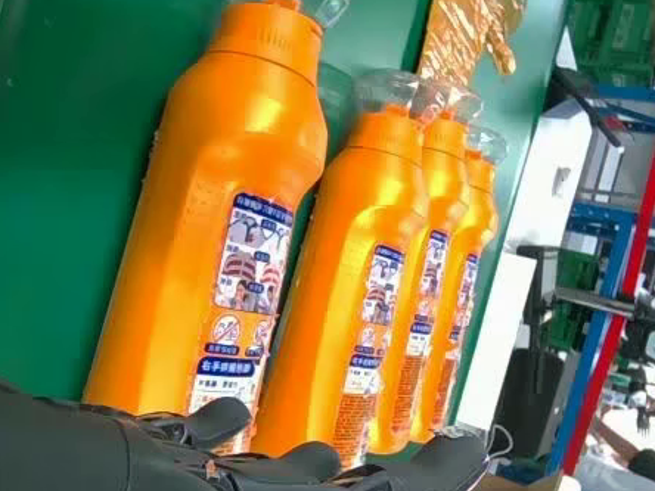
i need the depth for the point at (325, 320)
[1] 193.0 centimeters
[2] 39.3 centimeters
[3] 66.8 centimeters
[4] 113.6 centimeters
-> 2
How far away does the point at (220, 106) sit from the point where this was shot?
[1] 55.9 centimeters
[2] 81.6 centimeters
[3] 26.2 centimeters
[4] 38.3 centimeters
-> 3
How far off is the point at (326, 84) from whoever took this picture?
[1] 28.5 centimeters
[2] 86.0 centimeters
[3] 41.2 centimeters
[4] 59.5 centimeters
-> 3
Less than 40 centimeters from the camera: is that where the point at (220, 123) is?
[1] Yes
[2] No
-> 1
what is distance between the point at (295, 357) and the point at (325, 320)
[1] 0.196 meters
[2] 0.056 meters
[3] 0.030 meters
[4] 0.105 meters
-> 3
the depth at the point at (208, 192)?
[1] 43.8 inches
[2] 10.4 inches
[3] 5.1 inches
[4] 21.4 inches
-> 2
